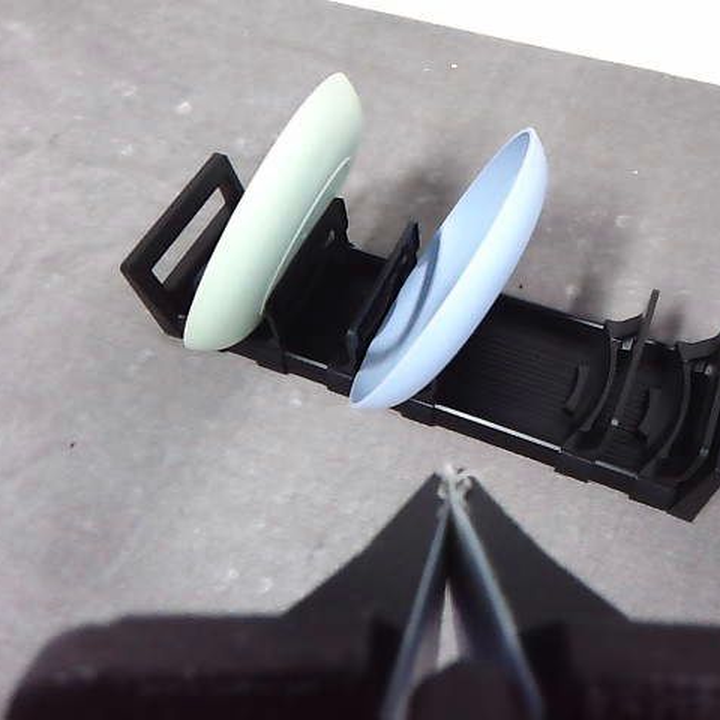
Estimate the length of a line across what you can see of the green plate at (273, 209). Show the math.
True span ~ 17.8 cm
Edges: (195, 348), (354, 89)
Apparent span = sqrt((354 - 195)**2 + (348 - 89)**2) = 304 px
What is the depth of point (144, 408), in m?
0.479
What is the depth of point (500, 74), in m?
0.648
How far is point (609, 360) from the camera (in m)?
0.457
